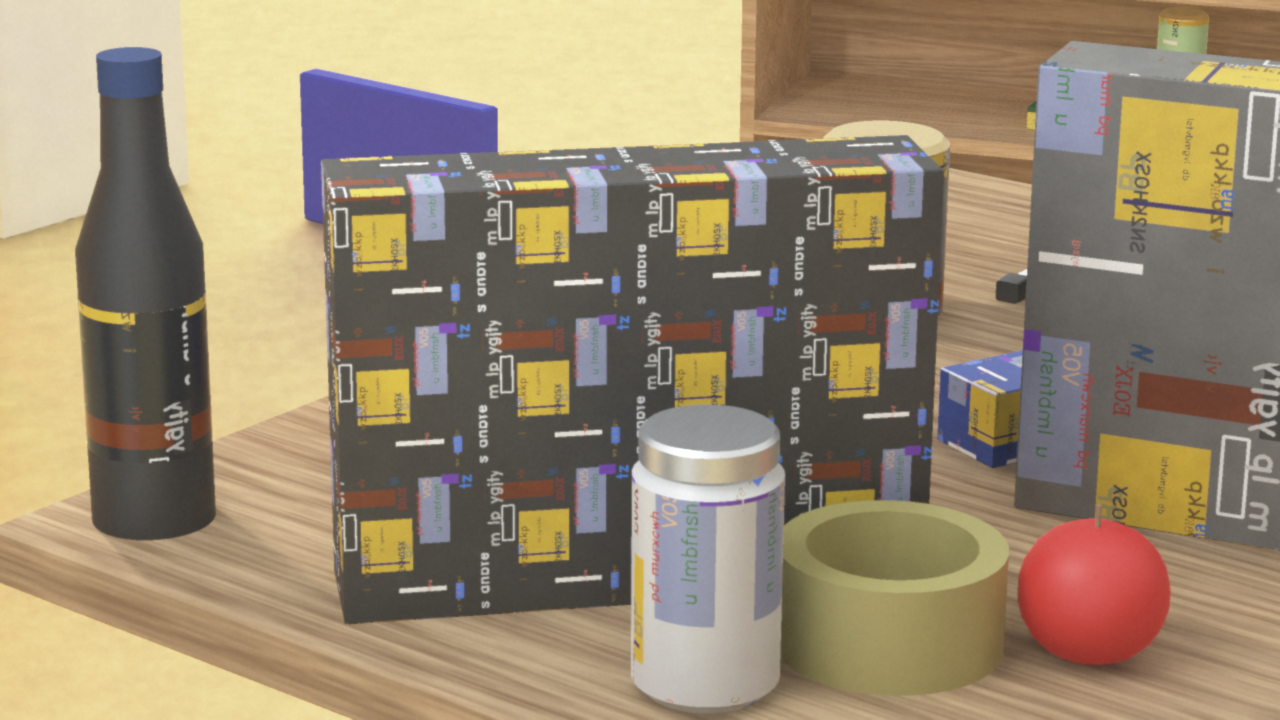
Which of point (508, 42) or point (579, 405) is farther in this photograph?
point (508, 42)

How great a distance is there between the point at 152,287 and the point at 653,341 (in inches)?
9.57

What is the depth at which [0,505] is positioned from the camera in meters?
3.58

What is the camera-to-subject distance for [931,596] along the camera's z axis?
3.939ft

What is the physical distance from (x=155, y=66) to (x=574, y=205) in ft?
0.73

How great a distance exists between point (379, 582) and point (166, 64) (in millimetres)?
3665

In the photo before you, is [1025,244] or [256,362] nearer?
[1025,244]

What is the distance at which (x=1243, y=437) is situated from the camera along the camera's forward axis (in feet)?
4.43

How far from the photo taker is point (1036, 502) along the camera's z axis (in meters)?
1.41

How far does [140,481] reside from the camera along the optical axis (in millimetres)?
1355

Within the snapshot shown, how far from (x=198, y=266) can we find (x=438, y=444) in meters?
0.17

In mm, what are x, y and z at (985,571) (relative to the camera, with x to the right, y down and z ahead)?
(148, 91, 1220)

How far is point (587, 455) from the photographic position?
4.168ft

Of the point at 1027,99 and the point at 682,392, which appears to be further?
the point at 1027,99

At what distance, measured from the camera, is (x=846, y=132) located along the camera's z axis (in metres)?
1.66

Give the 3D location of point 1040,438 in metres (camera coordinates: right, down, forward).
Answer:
(0.196, 0.038, 1.393)

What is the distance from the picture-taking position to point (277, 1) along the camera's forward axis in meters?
6.29

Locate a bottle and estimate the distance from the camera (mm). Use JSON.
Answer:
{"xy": [143, 320], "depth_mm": 1328}
